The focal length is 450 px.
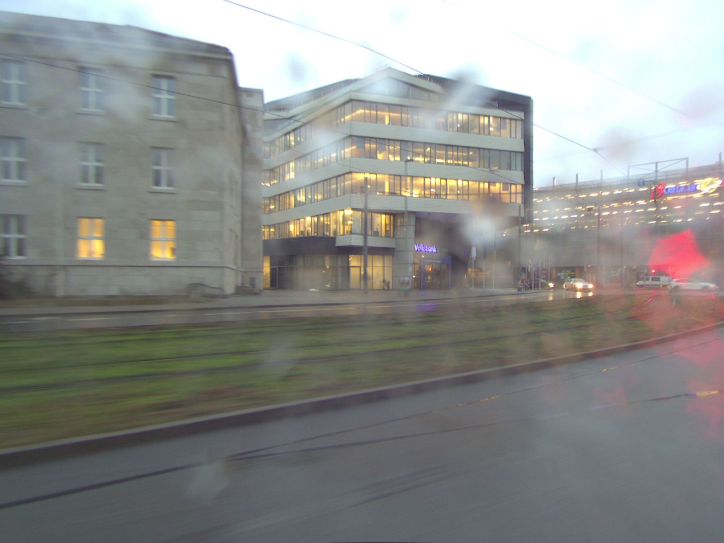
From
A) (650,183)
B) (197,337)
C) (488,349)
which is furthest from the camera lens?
(650,183)

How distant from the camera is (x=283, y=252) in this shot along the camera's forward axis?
5078 cm

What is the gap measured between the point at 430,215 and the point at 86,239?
129 feet

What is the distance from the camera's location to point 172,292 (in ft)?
75.1

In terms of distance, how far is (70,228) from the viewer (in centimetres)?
2216

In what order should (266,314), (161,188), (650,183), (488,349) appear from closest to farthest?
(488,349) → (266,314) → (650,183) → (161,188)

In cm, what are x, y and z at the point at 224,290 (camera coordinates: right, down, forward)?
(-720, 97, 2372)

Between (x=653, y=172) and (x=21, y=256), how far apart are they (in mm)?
30028

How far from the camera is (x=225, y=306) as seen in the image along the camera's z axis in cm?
1894

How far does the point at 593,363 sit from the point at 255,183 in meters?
32.0

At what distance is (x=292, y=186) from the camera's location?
56.6 meters

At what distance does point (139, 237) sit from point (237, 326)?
46.3 feet

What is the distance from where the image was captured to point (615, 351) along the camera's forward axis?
27.5 ft

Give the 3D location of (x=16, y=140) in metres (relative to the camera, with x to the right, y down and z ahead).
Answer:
(-17.20, -6.28, 23.08)

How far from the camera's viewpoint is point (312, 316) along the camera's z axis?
46.4 ft

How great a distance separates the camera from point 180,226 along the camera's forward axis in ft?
75.9

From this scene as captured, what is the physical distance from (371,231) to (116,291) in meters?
29.5

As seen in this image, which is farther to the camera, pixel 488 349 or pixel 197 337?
pixel 197 337

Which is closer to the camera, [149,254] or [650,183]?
[650,183]

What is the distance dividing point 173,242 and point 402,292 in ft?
45.4

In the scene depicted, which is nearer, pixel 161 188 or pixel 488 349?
pixel 488 349

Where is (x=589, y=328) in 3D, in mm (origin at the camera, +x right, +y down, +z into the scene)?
(5812, 1389, 11106)

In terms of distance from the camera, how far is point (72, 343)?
846 cm
